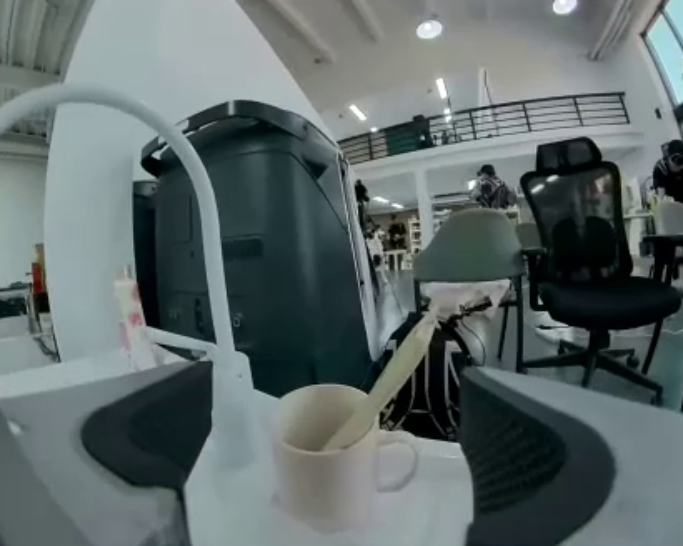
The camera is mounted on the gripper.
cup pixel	(327, 466)
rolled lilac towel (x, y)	Not found.
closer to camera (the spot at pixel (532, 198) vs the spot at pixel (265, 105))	The spot at pixel (265, 105).
